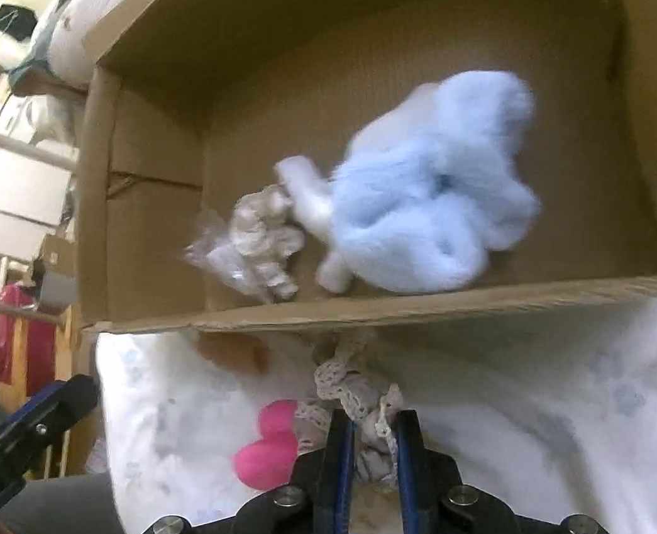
Q: what depth is the spot at pixel [100, 220] at
1. 1.571 m 2. 0.806 m 3. 0.413 m 4. 0.212 m
A: 4.
Q: What is the distance between the spot at pixel [164, 85] and the spot at pixel [261, 387], measured point to point?
1. 0.496 m 2. 0.231 m
A: 2.
Q: Give an estimate of the distance between the spot at pixel [520, 259] and the spot at pixel [100, 220].
1. 0.235 m 2. 0.139 m
A: 1.
Q: Estimate how far from the lens the spot at pixel [496, 398] is.
1. 0.145 m 2. 0.679 m 3. 0.313 m
A: 1.
Q: For this image, determine the depth of the spot at pixel [261, 387].
1. 0.218 m 2. 0.111 m
A: 1.
